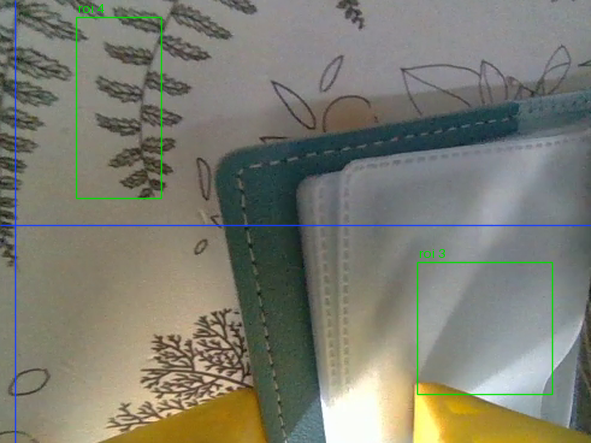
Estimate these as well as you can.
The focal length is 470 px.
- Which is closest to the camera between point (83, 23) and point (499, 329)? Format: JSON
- {"value": "point (83, 23)"}
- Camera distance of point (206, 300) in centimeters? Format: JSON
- {"value_cm": 8.5}
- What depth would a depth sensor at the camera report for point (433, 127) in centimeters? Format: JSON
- {"value_cm": 8.0}
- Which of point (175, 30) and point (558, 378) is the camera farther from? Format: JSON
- {"value": "point (558, 378)"}
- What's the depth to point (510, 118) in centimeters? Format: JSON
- {"value_cm": 8.5}
